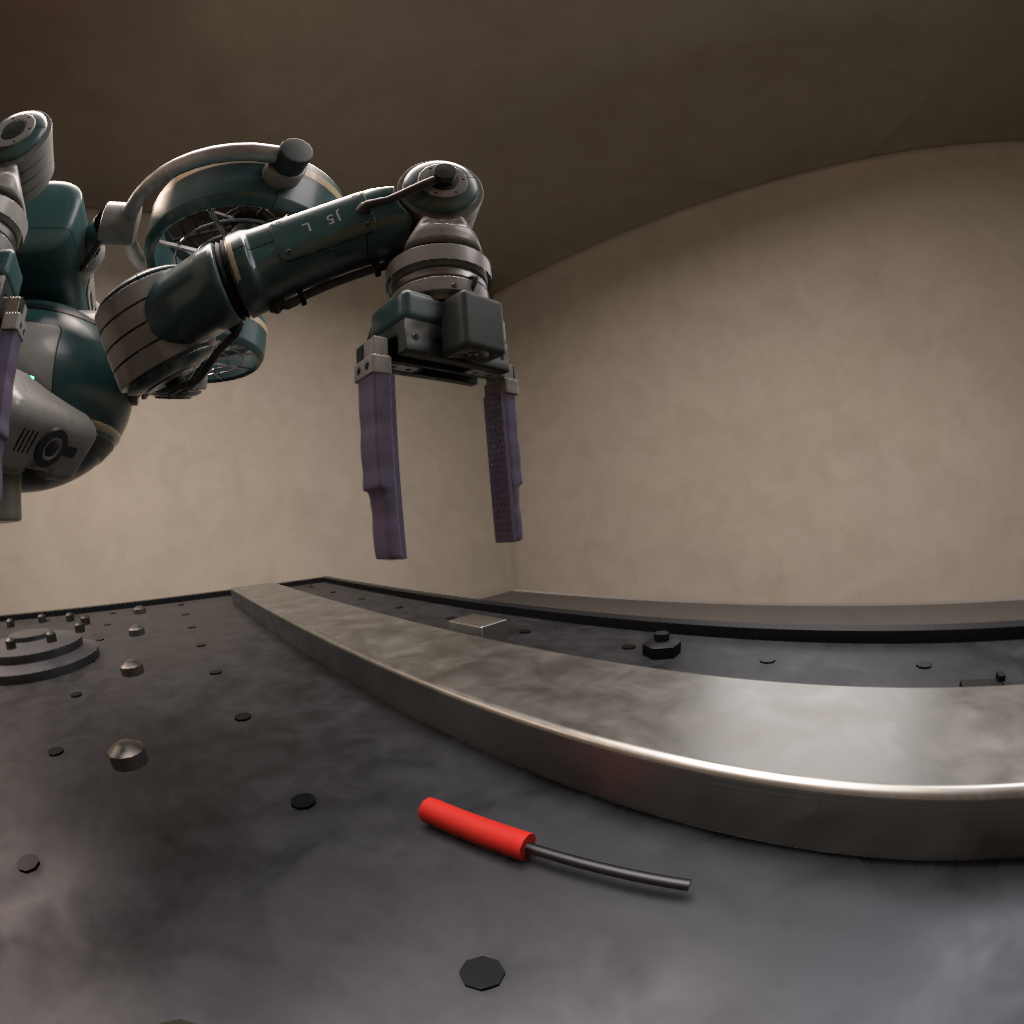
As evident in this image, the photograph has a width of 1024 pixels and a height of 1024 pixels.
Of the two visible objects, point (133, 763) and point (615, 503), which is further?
point (615, 503)

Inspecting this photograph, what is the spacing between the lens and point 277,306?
238 mm

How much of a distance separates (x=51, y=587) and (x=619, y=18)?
19.501ft

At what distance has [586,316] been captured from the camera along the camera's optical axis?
5.017 meters

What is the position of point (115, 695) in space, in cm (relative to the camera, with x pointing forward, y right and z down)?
(45.7, -61.5, 28.5)

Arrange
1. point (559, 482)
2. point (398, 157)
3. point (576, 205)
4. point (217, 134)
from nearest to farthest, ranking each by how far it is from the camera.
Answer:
point (217, 134) < point (398, 157) < point (576, 205) < point (559, 482)

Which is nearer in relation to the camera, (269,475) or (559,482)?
(269,475)

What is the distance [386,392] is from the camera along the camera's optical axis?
22.4 cm

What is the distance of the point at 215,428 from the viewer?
3386 millimetres

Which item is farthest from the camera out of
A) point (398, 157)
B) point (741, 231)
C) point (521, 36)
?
point (741, 231)

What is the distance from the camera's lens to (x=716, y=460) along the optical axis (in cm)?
409.2

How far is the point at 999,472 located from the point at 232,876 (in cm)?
474.2

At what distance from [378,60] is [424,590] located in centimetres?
512.1

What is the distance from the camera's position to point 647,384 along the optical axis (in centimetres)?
455.6

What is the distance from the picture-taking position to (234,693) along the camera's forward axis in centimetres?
53.3

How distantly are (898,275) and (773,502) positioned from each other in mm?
2574

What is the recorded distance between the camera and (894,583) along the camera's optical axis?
2.891 meters

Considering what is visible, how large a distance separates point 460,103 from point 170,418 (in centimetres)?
357.5

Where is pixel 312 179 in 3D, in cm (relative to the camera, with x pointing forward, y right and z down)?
(31.7, -19.3, -32.1)

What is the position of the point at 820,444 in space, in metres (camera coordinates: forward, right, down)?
(3.348, 2.794, -0.611)

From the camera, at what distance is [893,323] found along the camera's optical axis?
2.691 metres

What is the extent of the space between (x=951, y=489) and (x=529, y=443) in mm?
4867

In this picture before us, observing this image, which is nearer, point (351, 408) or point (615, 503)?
point (351, 408)
